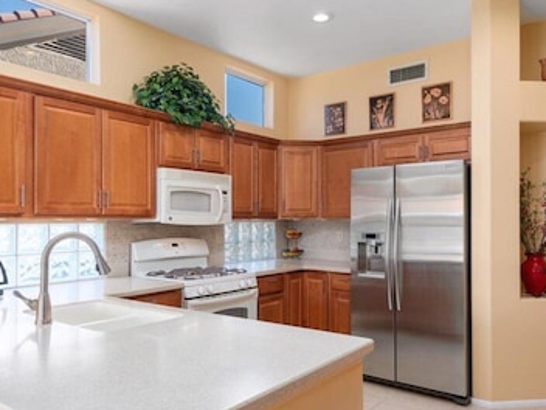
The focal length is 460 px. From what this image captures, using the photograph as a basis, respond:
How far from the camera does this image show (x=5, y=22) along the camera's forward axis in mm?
3121

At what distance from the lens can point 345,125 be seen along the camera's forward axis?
4.91 meters

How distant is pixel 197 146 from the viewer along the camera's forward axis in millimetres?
3832

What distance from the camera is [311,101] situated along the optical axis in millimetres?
5206

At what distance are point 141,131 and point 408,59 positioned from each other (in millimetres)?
2632

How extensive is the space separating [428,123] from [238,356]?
3.53m

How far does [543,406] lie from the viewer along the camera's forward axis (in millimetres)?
3275

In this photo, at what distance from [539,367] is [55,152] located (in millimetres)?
3621

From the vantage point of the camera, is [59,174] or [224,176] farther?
[224,176]

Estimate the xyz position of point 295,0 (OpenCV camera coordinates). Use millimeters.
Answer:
(165, -1489, 3466)

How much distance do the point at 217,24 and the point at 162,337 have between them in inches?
117

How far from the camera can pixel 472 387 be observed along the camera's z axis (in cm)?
337

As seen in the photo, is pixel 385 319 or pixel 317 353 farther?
pixel 385 319

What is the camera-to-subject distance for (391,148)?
4.21 meters

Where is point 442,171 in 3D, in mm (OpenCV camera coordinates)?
(1256, -241, 3446)

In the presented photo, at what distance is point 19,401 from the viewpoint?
1.04m

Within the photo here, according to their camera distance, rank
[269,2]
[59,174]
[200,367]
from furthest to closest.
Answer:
1. [269,2]
2. [59,174]
3. [200,367]

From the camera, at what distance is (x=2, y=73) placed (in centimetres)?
295

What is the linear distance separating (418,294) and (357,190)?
0.98m

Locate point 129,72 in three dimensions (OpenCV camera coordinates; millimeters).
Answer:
(-1137, -1045, 3724)

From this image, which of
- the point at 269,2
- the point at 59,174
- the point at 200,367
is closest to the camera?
the point at 200,367

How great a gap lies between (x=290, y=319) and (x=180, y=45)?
104 inches

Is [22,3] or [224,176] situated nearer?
[22,3]
